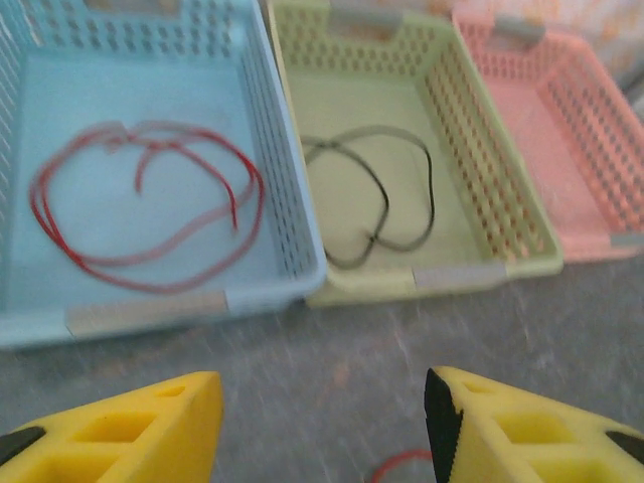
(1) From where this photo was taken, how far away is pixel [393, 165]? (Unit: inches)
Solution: 16.5 in
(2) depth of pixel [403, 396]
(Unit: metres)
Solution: 0.317 m
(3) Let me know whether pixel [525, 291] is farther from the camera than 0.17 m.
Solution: Yes
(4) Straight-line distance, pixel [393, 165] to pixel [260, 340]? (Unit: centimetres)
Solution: 23.2 cm
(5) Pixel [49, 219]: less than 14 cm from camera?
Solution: No
